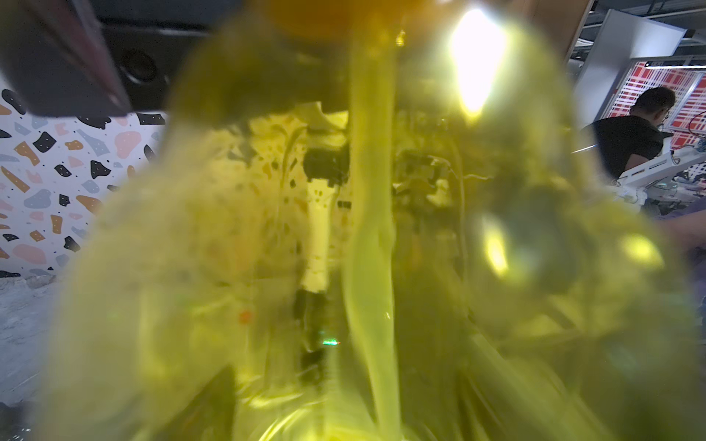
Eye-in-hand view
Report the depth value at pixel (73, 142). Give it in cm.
around 57.5 cm
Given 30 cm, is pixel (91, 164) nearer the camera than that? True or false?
false
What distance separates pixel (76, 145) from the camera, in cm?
around 57.9 cm
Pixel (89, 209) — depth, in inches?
around 25.2 in
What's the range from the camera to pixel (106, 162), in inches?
around 24.0 in
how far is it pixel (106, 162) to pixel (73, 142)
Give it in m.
around 0.066 m
